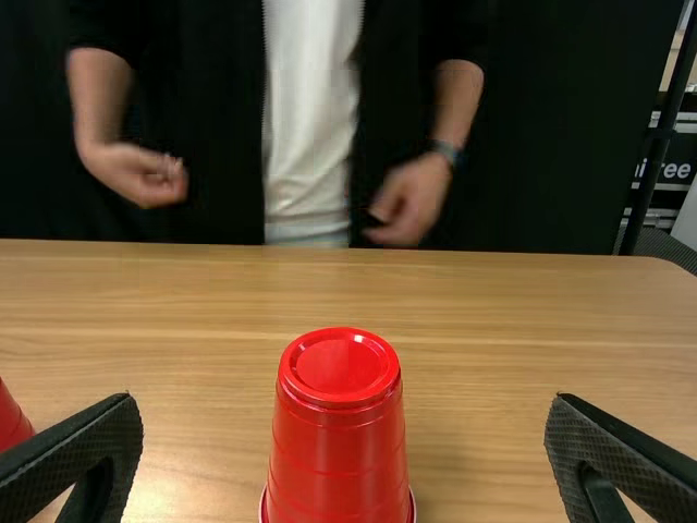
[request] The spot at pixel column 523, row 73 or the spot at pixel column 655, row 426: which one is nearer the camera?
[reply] spot at pixel column 655, row 426
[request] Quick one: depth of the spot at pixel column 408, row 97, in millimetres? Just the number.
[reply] 611
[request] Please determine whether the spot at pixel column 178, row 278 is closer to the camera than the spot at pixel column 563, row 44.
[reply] Yep.
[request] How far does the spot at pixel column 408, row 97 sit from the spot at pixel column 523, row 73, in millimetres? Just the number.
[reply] 257
